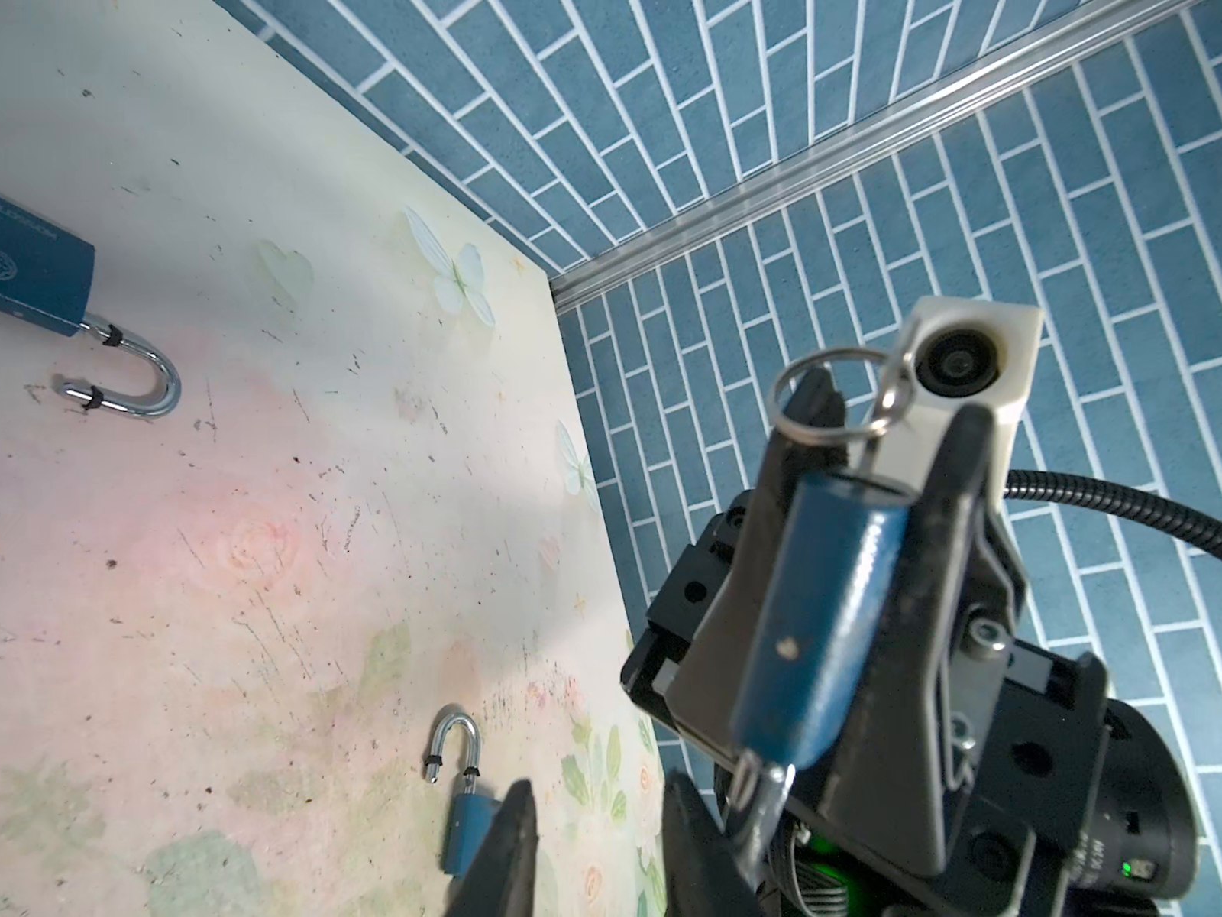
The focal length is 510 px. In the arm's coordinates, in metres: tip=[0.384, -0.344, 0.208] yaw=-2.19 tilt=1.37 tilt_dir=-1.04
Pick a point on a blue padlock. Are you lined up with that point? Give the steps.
Blue padlock: pixel (473, 810)
Going straight down, the gripper lands at: (45, 851)
Gap right in the image ~ 0.189 m
Gap up in the image ~ 0.031 m
Image right, in the arm's axes = (cos(yaw), sin(yaw)) = (cos(-2.19), sin(-2.19)) = (-0.580, -0.814)
Image up, in the arm's axes = (-sin(yaw), cos(yaw)) = (0.814, -0.580)
Move = gap right * image right + gap up * image up = 0.189 * (-0.580, -0.814) + 0.031 * (0.814, -0.580) = (-0.084, -0.172) m
Goal = tip + move = (0.384, -0.344) + (-0.084, -0.172) = (0.300, -0.516) m
Distance to move = sqrt((-0.084)**2 + (-0.172)**2) = 0.191 m
Lined up (within 0.02 m)? 0.191 >= 0.02, so no
